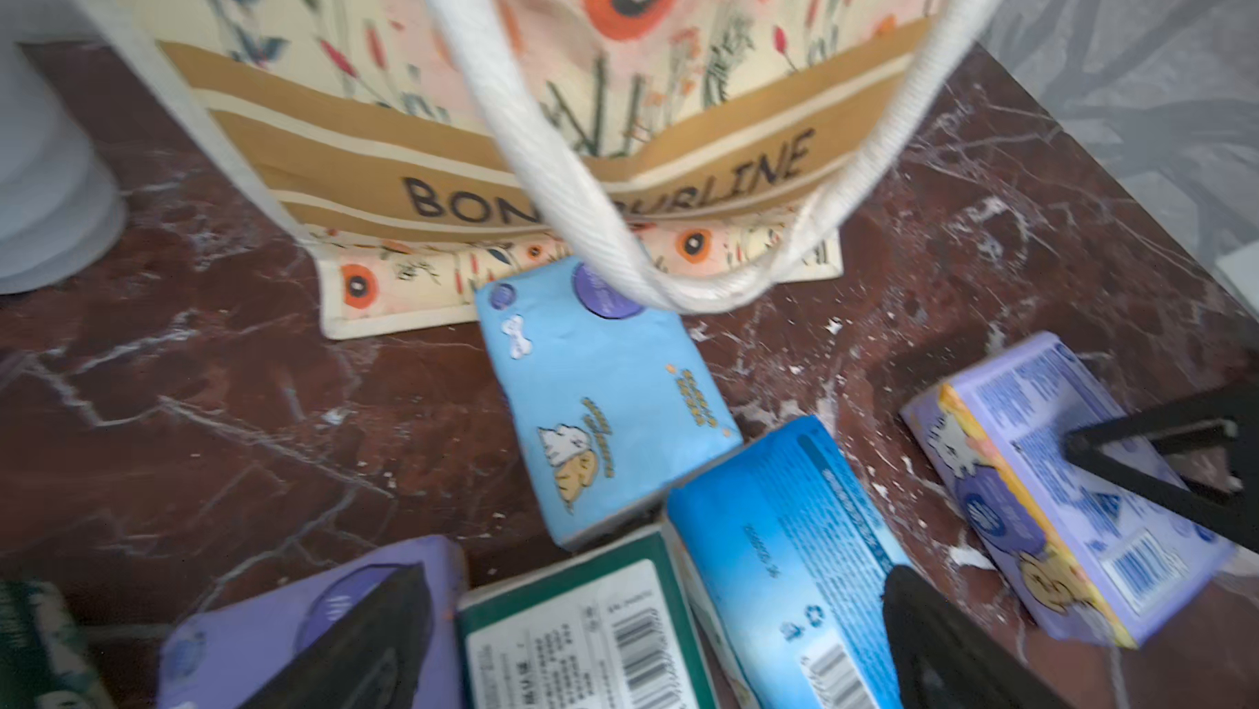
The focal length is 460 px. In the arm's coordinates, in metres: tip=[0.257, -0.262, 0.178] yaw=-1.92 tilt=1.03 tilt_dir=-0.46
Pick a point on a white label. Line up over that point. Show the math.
White label: pixel (594, 658)
Going straight down, the gripper lands at: (609, 612)
Offset right in the image ≈ -0.005 m
Offset up in the image ≈ -0.015 m
Image right, in the arm's axes = (cos(yaw), sin(yaw)) = (cos(-1.92), sin(-1.92)) = (-0.342, -0.940)
Image up, in the arm's axes = (-sin(yaw), cos(yaw)) = (0.940, -0.342)
Move = offset right × image right + offset up × image up = -0.005 × (-0.342, -0.940) + (-0.015) × (0.940, -0.342) = (-0.012, 0.010) m
Goal = tip + move = (0.257, -0.262) + (-0.012, 0.010) = (0.245, -0.252) m
Length of the move = √((-0.012)² + 0.010²) = 0.016 m
Already lined up (within 0.02 m)? 0.016 < 0.02, so yes
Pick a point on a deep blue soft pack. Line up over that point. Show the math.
Deep blue soft pack: pixel (780, 565)
Going straight down, the gripper lands at: (609, 612)
Offset right in the image ≈ 0.070 m
Offset up in the image ≈ 0.016 m
Image right, in the arm's axes = (cos(yaw), sin(yaw)) = (cos(-1.92), sin(-1.92)) = (-0.342, -0.940)
Image up, in the arm's axes = (-sin(yaw), cos(yaw)) = (0.940, -0.342)
Move = offset right × image right + offset up × image up = 0.070 × (-0.342, -0.940) + 0.016 × (0.940, -0.342) = (-0.009, -0.071) m
Goal = tip + move = (0.257, -0.262) + (-0.009, -0.071) = (0.248, -0.333) m
Length of the move = √((-0.009)² + (-0.071)²) = 0.072 m
Already lined up (within 0.02 m)? 0.072 ≥ 0.02, so no
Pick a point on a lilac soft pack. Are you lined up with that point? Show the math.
Lilac soft pack: pixel (273, 627)
Going straight down, the gripper lands at: (609, 612)
Offset right in the image ≈ -0.122 m
Offset up in the image ≈ -0.005 m
Image right, in the arm's axes = (cos(yaw), sin(yaw)) = (cos(-1.92), sin(-1.92)) = (-0.342, -0.940)
Image up, in the arm's axes = (-sin(yaw), cos(yaw)) = (0.940, -0.342)
Move = offset right × image right + offset up × image up = -0.122 × (-0.342, -0.940) + (-0.005) × (0.940, -0.342) = (0.037, 0.116) m
Goal = tip + move = (0.257, -0.262) + (0.037, 0.116) = (0.294, -0.146) m
Length of the move = √(0.037² + 0.116²) = 0.122 m
Lined up (within 0.02 m)? 0.122 ≥ 0.02, so no
